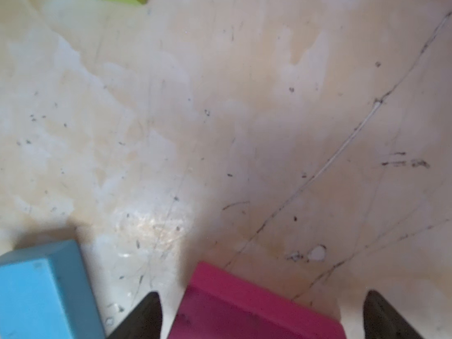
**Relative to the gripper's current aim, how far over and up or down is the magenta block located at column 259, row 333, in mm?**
right: 0 / down: 6

